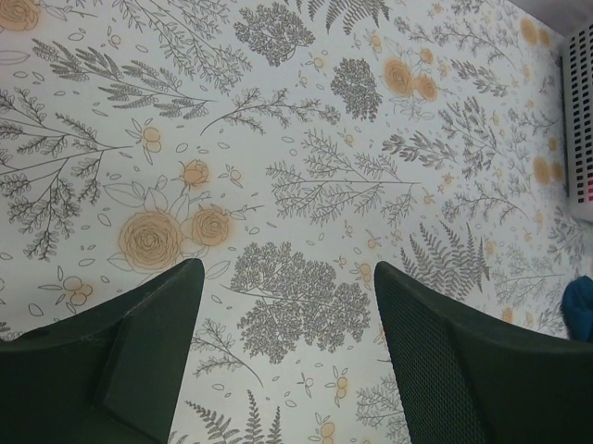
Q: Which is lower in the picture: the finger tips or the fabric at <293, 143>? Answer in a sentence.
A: In the picture, the finger tips appear lower than the fabric at <293, 143>.
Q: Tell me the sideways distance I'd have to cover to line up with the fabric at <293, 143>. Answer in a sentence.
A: Laterally, the fabric at <293, 143> lies away from the gripper tips by 0.4 centimeters right.
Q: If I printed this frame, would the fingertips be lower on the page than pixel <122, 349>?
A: No.
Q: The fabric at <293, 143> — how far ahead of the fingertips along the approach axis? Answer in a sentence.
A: To be level with the fabric at <293, 143>, the gripper must still advance 16.0 centimeters.
